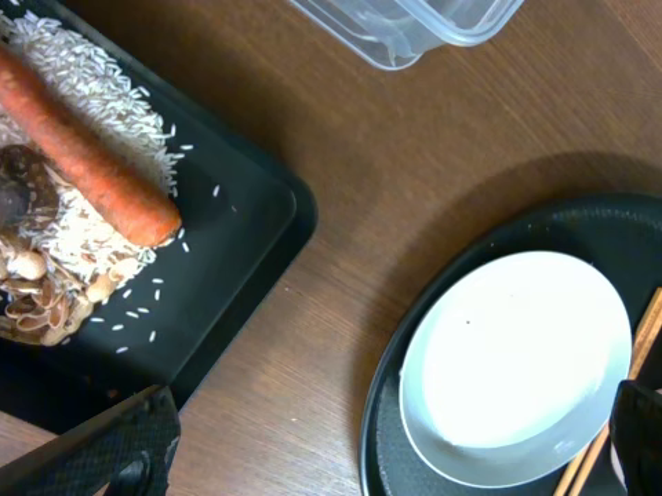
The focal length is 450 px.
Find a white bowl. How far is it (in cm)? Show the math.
Location: (517, 358)
Opposite edges: (424, 460), (606, 278)
Size in pixels = √((606 − 424)² + (460 − 278)²) = 257 px
Physical size ≈ 19.1 cm
Depth = focal length × physical size / size in pixels = 450 × 19.1 / 257 = 33.4 cm
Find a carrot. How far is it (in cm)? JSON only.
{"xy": [135, 207], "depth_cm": 22.7}
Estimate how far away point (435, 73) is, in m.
0.287
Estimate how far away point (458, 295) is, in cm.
31.5
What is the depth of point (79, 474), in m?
0.067
